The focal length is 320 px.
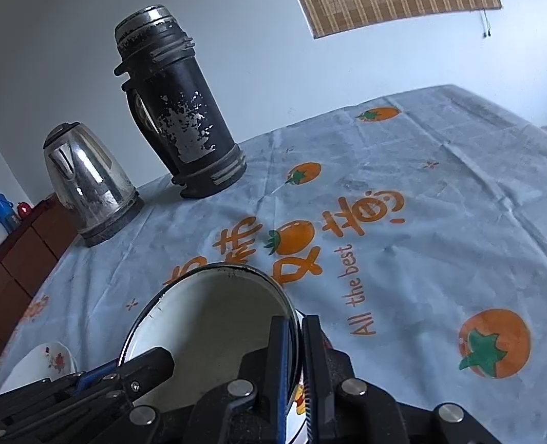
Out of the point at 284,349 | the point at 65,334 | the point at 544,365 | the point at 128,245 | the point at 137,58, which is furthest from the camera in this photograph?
the point at 128,245

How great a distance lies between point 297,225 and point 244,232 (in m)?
0.070

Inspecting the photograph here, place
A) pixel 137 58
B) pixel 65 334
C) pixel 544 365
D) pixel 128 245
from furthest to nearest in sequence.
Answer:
pixel 128 245 > pixel 137 58 > pixel 65 334 > pixel 544 365

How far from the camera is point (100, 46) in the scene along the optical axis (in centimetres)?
151.4

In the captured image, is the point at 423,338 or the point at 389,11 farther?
the point at 389,11

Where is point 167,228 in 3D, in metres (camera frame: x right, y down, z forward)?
(-0.169, 0.009, 0.485)

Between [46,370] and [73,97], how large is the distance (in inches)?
81.85

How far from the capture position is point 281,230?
1.168ft

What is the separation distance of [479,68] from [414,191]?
1774mm

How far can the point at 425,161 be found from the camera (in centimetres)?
36.4

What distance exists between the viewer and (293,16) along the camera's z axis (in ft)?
4.675

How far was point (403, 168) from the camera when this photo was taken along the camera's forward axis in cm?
37.0

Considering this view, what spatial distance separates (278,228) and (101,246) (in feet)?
1.314

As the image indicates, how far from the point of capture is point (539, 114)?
4.848ft

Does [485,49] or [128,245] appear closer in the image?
[128,245]

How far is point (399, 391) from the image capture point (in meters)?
0.164

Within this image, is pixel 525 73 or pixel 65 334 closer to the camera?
pixel 65 334

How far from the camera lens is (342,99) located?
166.2 centimetres

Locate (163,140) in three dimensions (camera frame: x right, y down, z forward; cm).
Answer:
(-18.3, -13.7, 49.2)

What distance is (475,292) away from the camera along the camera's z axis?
0.196 m

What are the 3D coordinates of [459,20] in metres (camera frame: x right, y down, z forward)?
(1.032, -1.178, 1.294)

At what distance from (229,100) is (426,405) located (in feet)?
5.898

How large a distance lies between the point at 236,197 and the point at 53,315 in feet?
1.220
